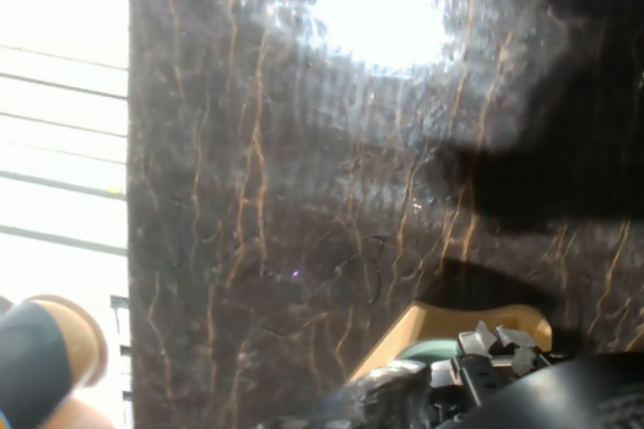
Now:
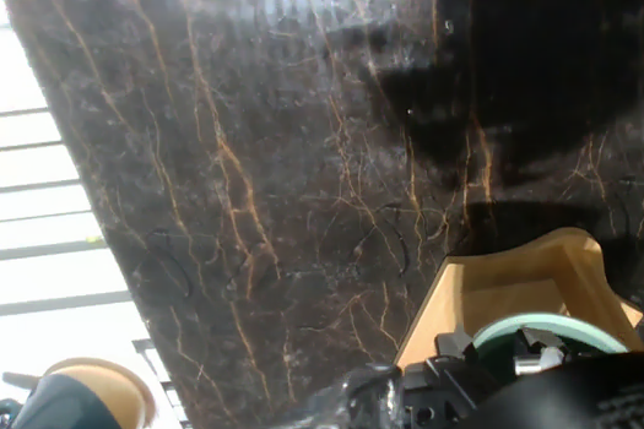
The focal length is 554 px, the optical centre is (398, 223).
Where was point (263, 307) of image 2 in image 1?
[237, 298]
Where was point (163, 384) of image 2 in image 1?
[122, 347]
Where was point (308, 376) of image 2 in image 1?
[255, 381]
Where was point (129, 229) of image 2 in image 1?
[149, 189]
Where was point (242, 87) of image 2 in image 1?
[288, 98]
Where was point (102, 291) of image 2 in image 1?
[101, 241]
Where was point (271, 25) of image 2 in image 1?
[329, 56]
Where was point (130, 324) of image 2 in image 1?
[113, 279]
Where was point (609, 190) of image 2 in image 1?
[570, 282]
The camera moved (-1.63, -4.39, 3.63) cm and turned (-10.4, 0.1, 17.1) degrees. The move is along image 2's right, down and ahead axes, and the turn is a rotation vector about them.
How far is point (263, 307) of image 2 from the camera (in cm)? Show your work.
Match in image 1: (237, 298)
Lens distortion: small
Without the rotation = (237, 298) rotated by (10.4, -0.1, -17.1) degrees = (252, 242)
Parallax in y = 242 − 307 = -65 px
Pixels from centre = 242 − 223 = 19 px
Depth = (focal length × move down − pixels from centre × move ahead) / parallax = (554 × (-4.39) − 19 × 3.63) / (-65) = (-2432.06 − 68.97) / (-65) = -2501.03 / (-65) = 38.5 cm
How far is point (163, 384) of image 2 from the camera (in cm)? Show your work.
Match in image 1: (122, 347)
Lens distortion: small
Without the rotation = (122, 347) rotated by (10.4, -0.1, -17.1) degrees = (163, 318)
Parallax in y = 318 − 384 = -66 px
Pixels from centre = 318 − 223 = 95 px
Depth = (focal length × move down − pixels from centre × move ahead) / parallax = (554 × (-4.39) − 95 × 3.63) / (-66) = (-2432.06 − 344.85) / (-66) = -2776.91 / (-66) = 42.1 cm
